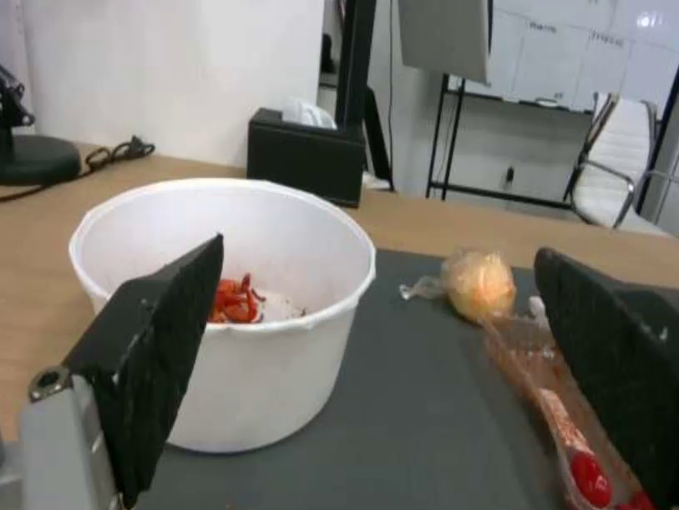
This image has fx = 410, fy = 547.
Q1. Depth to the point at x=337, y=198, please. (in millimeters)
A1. About 722 millimeters.

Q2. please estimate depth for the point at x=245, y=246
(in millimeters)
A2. Somewhere near 439 millimeters.

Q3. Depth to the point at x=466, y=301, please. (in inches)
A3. Depth: 18.0 inches.

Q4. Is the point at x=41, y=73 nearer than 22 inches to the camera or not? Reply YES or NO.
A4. NO

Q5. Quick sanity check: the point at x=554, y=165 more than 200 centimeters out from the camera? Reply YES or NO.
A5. YES

